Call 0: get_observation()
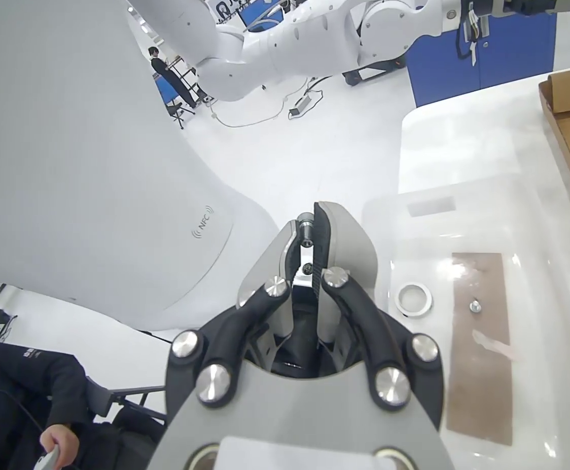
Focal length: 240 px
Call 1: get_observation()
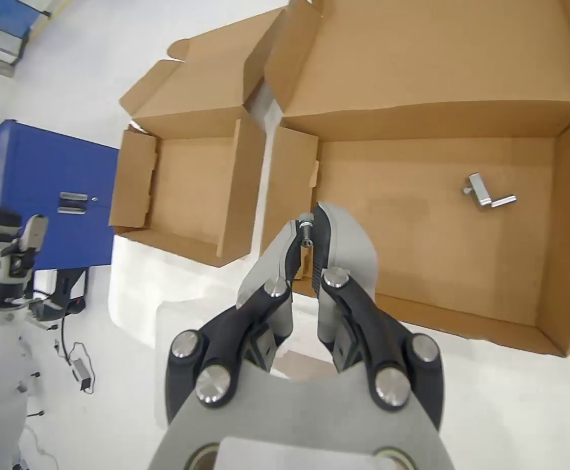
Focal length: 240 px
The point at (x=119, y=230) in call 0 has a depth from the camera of 21.2 cm.
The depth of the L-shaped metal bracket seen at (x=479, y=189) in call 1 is 23.6 cm.
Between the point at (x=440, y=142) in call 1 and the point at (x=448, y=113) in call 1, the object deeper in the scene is the point at (x=440, y=142) in call 1.
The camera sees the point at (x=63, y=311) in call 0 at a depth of 258.9 cm.
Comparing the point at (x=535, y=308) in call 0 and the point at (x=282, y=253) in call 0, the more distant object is the point at (x=535, y=308) in call 0.
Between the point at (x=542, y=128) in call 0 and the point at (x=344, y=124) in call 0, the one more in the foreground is the point at (x=542, y=128) in call 0.
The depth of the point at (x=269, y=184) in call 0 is 210.7 cm.
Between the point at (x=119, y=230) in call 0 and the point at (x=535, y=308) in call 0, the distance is 44.7 cm.
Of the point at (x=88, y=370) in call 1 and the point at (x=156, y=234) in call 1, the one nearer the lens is the point at (x=156, y=234) in call 1.
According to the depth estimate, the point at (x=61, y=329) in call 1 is 248.6 cm from the camera.
